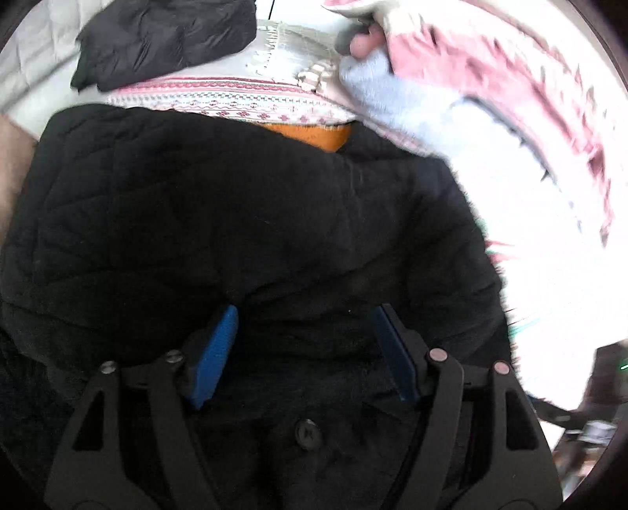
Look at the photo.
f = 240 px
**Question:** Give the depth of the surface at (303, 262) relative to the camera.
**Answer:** 5.7in.

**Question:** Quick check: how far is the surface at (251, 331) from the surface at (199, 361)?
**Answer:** 2.2in.

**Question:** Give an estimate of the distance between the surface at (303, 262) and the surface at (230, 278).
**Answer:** 1.7in.

